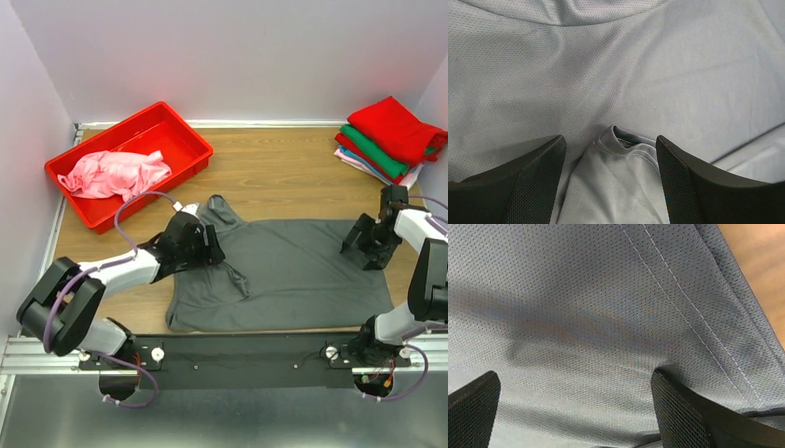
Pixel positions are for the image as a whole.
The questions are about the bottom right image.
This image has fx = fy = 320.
Input: To center the gripper on the stitched hem @ (680, 302), go left or right?
Output: right
